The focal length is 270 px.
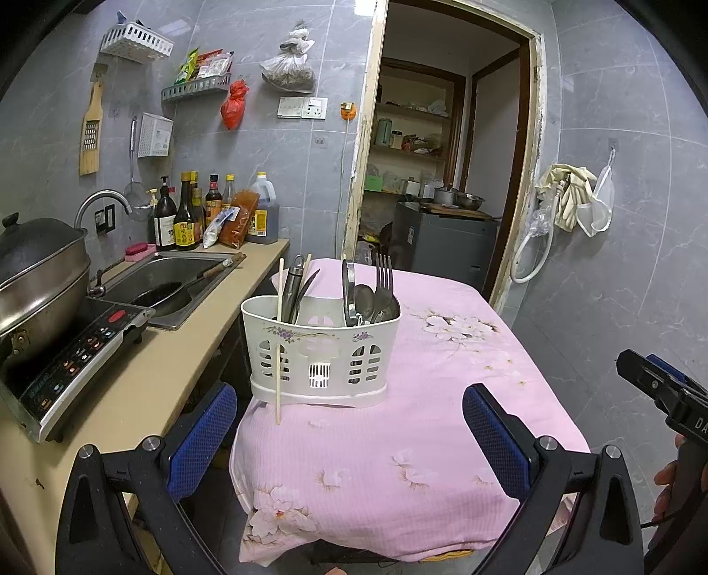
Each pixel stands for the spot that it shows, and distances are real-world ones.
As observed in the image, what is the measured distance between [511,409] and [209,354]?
48.3 centimetres

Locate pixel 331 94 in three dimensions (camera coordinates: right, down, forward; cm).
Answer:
(-6.6, -75.2, 73.7)

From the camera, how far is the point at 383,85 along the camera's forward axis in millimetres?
1691

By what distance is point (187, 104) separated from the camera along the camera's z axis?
0.700 m

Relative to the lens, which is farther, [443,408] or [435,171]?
[435,171]

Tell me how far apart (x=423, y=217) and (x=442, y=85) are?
5.008 feet

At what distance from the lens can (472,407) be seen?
0.310 ft

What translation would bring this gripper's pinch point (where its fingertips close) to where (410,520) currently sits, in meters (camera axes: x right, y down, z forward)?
(0.057, 0.168, 0.066)

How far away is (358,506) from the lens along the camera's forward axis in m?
0.211

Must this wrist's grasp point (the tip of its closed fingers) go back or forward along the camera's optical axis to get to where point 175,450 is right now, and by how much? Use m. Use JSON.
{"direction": "back", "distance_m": 0.071}

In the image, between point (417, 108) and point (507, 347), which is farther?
point (417, 108)

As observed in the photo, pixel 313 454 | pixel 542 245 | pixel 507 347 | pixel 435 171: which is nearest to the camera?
pixel 313 454

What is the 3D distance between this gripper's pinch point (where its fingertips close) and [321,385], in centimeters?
20.1

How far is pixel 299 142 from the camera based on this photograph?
2.702ft

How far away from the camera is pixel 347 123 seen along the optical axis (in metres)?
0.796

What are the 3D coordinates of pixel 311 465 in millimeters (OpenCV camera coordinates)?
(-40, 164, 248)

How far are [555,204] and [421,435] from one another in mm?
984

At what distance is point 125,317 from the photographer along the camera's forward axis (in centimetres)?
32.4

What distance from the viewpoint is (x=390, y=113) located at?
1834 millimetres

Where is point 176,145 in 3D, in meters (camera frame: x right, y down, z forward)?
(-0.699, -0.654, 0.781)

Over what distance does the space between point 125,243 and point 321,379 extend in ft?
2.823

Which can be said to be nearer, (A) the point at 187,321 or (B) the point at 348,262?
(B) the point at 348,262

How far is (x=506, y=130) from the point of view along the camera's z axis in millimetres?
1180

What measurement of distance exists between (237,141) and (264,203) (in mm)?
291

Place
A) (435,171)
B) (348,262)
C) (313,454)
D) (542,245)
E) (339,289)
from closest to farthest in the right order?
1. (313,454)
2. (348,262)
3. (339,289)
4. (542,245)
5. (435,171)

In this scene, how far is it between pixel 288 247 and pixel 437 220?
0.786 meters

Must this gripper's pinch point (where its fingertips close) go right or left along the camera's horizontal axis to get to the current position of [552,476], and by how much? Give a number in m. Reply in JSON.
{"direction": "right", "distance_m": 0.054}
